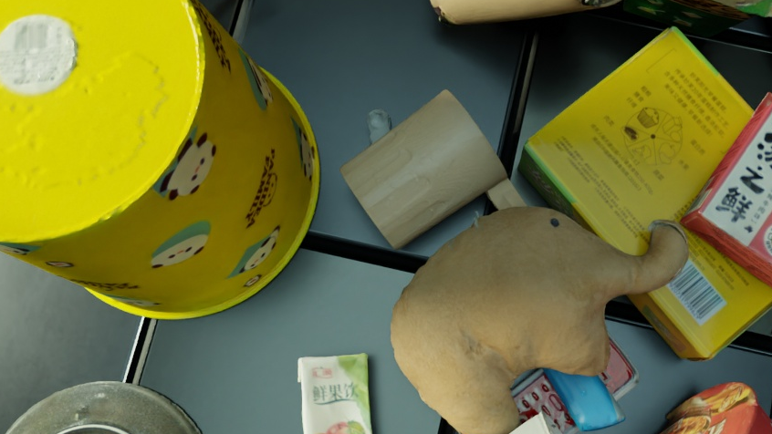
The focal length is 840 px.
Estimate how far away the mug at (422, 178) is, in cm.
65.1
